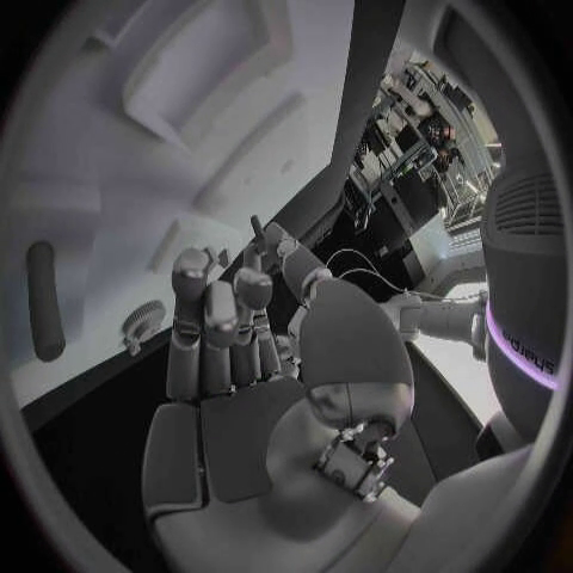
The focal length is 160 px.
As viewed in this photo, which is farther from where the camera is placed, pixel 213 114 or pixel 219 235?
pixel 219 235

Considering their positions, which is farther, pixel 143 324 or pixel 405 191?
pixel 405 191

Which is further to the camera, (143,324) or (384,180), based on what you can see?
(384,180)

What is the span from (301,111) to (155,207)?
12.5 cm

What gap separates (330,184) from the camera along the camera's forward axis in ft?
1.108

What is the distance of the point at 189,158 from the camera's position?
7.6 centimetres

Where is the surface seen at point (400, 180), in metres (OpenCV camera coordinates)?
(0.820, -0.579, 0.846)

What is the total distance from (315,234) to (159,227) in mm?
838

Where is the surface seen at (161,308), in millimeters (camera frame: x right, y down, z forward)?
(-152, 24, 169)

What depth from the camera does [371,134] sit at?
0.836m

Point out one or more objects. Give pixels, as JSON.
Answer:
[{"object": "thin peg", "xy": [254, 225]}]

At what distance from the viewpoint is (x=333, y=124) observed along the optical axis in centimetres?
14.3

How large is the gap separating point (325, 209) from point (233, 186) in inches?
19.30

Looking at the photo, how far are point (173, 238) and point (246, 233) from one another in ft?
0.408

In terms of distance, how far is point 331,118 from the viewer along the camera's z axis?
0.131 meters

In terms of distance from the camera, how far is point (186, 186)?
9.2 cm

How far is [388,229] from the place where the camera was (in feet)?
3.217

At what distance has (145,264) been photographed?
110 millimetres
